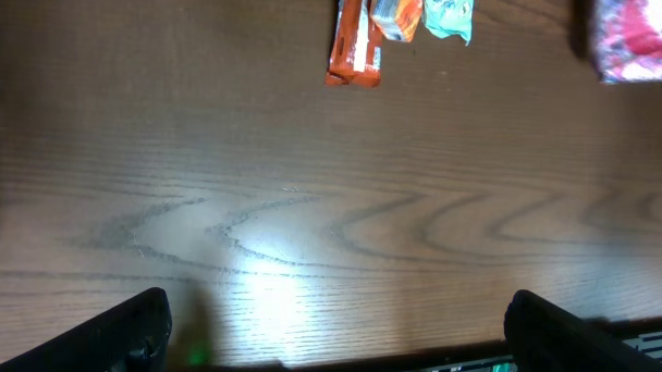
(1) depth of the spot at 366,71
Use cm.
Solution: 31.1 cm
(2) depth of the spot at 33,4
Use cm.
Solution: 26.9 cm
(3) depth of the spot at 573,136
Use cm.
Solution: 41.2 cm
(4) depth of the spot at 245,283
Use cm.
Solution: 36.2 cm
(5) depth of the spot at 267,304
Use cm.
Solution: 37.3 cm
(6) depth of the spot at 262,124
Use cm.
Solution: 32.9 cm
